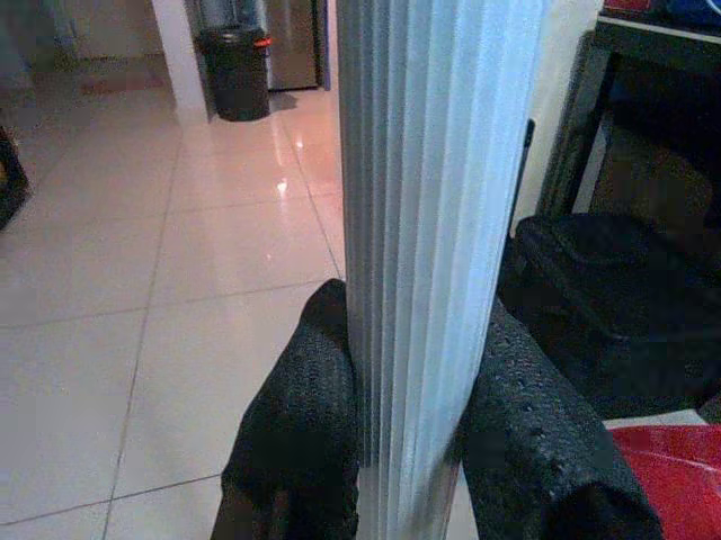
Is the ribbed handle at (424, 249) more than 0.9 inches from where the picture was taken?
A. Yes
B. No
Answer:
A
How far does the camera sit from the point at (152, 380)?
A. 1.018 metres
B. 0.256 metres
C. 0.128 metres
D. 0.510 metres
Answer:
A
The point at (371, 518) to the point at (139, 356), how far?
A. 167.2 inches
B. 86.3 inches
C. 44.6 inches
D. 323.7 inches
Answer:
C
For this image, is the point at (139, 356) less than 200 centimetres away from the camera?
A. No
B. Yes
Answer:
B
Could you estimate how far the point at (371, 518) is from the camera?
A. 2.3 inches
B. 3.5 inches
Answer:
B
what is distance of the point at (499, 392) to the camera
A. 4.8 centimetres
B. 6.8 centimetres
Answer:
B
